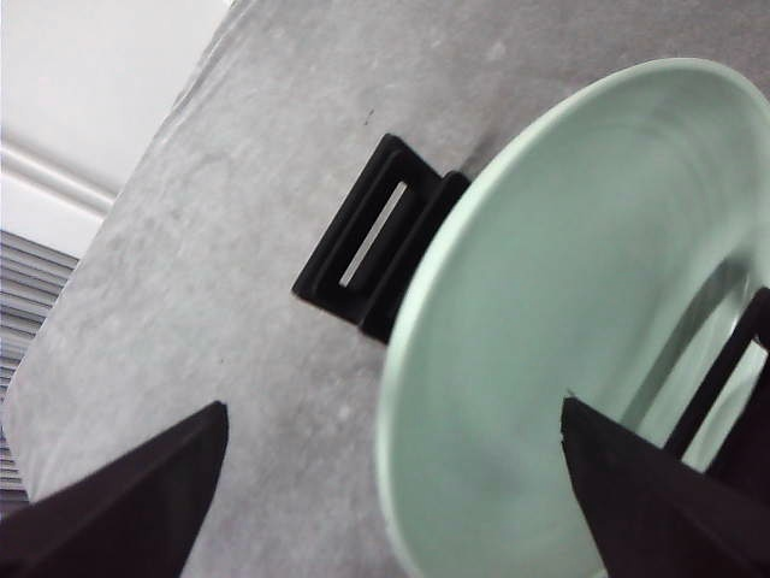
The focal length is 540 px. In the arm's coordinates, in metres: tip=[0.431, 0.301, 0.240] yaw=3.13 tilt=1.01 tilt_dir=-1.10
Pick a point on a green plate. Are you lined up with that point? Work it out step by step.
Green plate: at (564, 313)
Spot straight below the gripper: (634, 504)
Offset right in the image ≈ 0.017 m (measured parallel to the ground, though from here the point appears left of the landing spot)
Offset up in the image ≈ 0.052 m
Image right, in the arm's axes = (cos(yaw), sin(yaw)) = (cos(3.13), sin(3.13)) = (-1.000, 0.012)
Image up, in the arm's axes = (-sin(yaw), cos(yaw)) = (-0.012, -1.000)
Move = offset right * image right + offset up * image up = 0.017 * (-1.000, 0.012) + 0.052 * (-0.012, -1.000) = (-0.018, -0.052) m
Target = tip + move = (0.431, 0.301) + (-0.018, -0.052) = (0.413, 0.249) m
Length of the move = sqrt((-0.018)^2 + (-0.052)^2) = 0.055 m
Lined up (within 0.02 m)? 0.055 >= 0.02, so no
